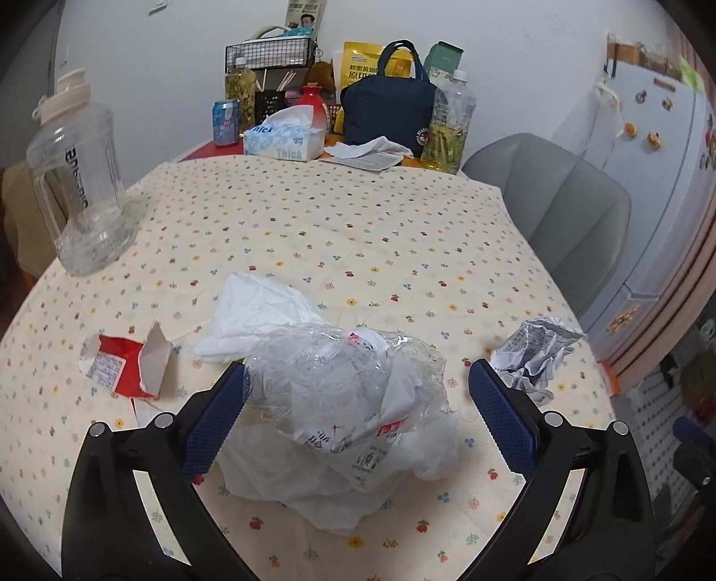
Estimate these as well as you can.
Which is the far one, the spot at (532, 296) or the spot at (226, 112)? The spot at (226, 112).
Distance between the spot at (171, 235) and the spot at (543, 279) please
Answer in mm. 455 mm.
Judge whether the spot at (171, 235) lies more than 120 mm away from the camera. Yes.
need distance the spot at (494, 403) to the spot at (532, 296)
Answer in mm. 231 mm.
I'd like to know the distance between the spot at (226, 112) and the spot at (230, 293). Answer in mm. 556 mm.
Can you tell how far the spot at (543, 279) is from the camera? Answer in mm. 292 mm.
How far back from the lens is the spot at (296, 217)? Answer in mm. 309 mm.
Checking: how far is the spot at (494, 403) from my camera right now? Answer in mm. 84 mm.
